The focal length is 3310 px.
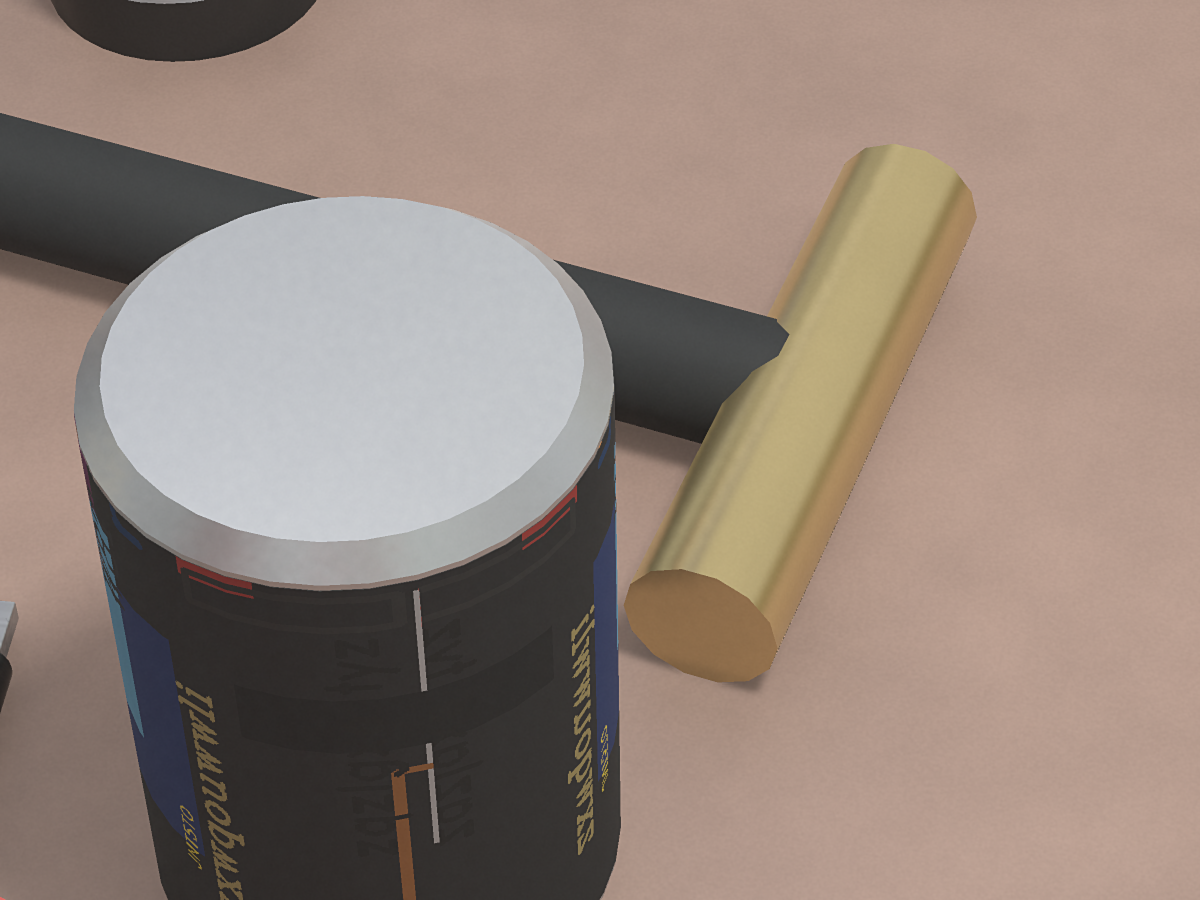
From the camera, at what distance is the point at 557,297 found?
0.460m

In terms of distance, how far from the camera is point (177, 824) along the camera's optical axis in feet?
1.604

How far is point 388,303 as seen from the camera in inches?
18.08

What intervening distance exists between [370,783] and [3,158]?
19.5 centimetres

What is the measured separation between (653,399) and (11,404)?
118 millimetres

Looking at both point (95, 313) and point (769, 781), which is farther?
point (95, 313)

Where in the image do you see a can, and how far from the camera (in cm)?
(362, 557), 43.0 cm

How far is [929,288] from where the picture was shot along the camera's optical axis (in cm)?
59.1

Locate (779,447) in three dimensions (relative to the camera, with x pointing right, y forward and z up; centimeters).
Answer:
(3.0, 55.4, 0.0)

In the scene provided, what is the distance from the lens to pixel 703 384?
22.52 inches

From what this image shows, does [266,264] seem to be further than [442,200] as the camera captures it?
No

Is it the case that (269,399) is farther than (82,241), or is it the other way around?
(82,241)

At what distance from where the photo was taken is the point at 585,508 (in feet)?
1.473

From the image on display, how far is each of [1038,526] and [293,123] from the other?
0.174 metres

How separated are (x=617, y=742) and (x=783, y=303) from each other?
0.108 meters

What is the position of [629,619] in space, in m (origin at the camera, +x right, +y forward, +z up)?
(0.005, 0.551, -0.028)

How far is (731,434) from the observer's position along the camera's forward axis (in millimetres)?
558

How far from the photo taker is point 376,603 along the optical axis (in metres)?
0.433
